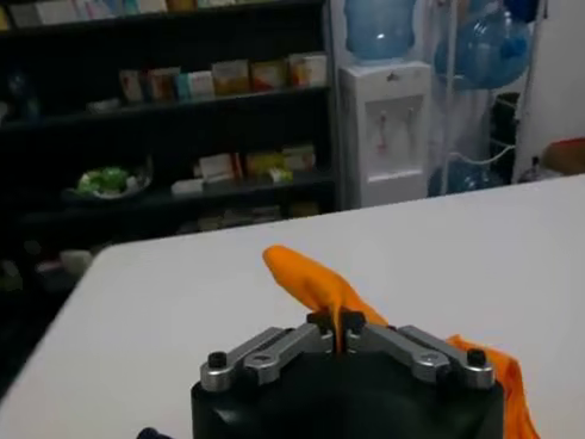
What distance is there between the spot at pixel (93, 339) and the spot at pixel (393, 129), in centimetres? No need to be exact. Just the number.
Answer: 132
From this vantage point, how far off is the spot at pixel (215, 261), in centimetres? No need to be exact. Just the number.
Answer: 61
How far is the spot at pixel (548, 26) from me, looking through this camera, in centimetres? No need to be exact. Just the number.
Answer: 174
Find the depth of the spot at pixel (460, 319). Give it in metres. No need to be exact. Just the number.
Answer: 0.43
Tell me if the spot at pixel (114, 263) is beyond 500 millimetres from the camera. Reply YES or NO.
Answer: YES
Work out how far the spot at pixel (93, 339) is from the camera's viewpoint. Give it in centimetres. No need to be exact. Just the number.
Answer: 49
